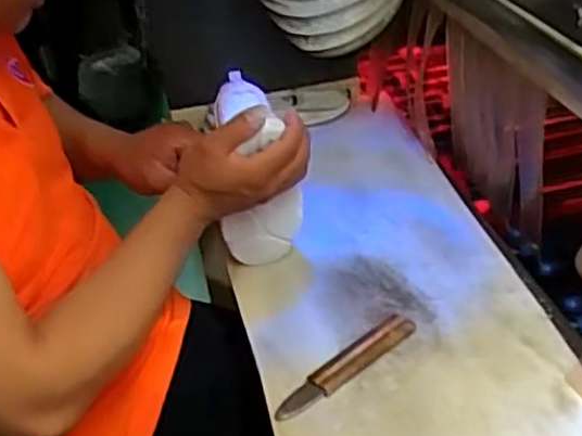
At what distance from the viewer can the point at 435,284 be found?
0.82 meters

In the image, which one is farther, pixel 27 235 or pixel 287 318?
pixel 287 318

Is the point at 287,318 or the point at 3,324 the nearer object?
the point at 3,324

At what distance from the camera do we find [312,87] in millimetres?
1227

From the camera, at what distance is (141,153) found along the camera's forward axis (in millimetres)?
819

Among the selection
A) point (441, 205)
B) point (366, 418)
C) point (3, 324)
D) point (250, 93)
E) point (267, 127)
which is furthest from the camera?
point (441, 205)

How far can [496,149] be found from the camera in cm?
100.9

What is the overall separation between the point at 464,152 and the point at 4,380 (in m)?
0.69

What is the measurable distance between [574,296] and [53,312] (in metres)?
0.55

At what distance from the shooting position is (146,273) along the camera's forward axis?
686 mm

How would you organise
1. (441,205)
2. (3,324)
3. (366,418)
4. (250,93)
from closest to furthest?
1. (3,324)
2. (366,418)
3. (250,93)
4. (441,205)

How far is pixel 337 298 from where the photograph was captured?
32.48 inches

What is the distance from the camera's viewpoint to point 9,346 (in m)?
0.60

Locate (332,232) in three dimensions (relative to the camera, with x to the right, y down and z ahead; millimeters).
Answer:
(48, 17, 896)

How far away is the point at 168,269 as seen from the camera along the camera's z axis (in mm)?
707

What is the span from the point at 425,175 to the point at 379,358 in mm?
374

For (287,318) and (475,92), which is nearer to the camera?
(287,318)

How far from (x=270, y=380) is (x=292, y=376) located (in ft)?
0.07

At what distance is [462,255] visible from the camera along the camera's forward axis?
0.86m

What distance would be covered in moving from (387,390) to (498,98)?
0.45m

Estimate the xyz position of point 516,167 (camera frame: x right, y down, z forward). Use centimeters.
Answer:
(28.5, -6.3, 98.7)

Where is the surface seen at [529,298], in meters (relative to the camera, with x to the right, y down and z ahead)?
(0.242, 0.082, 0.786)

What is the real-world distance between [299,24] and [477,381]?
557mm
